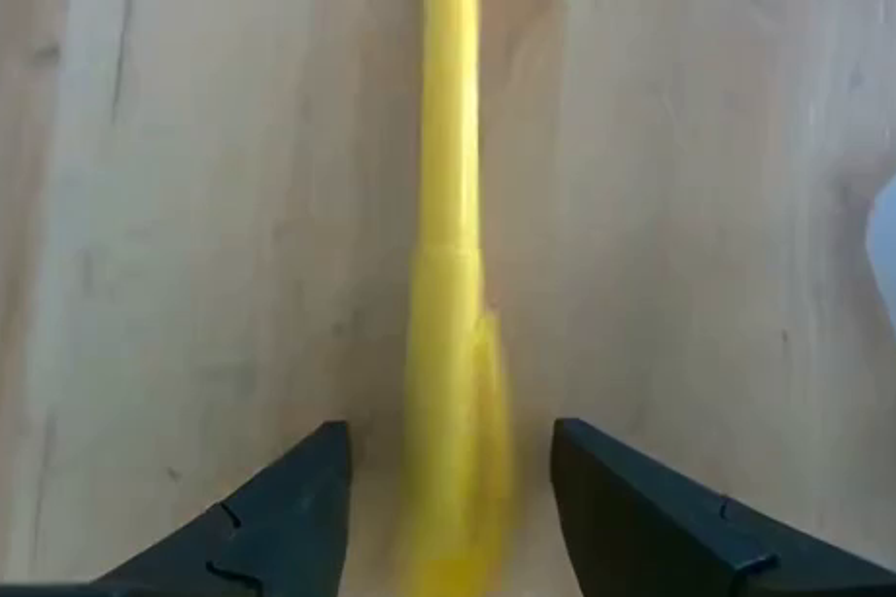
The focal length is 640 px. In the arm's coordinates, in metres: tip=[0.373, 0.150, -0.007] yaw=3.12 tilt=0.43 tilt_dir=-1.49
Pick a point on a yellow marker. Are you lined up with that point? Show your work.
Yellow marker: at (457, 456)
Going straight down, the gripper lands at: (467, 456)
Gap right in the image: about -0.002 m
Gap up in the image: about 0.001 m
Image right, in the arm's axes = (cos(yaw), sin(yaw)) = (cos(3.12), sin(3.12)) = (-1.000, 0.022)
Image up, in the arm's axes = (-sin(yaw), cos(yaw)) = (-0.022, -1.000)
Move = gap right * image right + gap up * image up = -0.002 * (-1.000, 0.022) + 0.001 * (-0.022, -1.000) = (0.002, -0.001) m
New position = tip + move = (0.373, 0.150) + (0.002, -0.001) = (0.375, 0.149) m
Distance to move = sqrt(0.002^2 + (-0.001)^2) = 0.002 m
Lined up (within 0.02 m)? 0.002 < 0.02, so yes
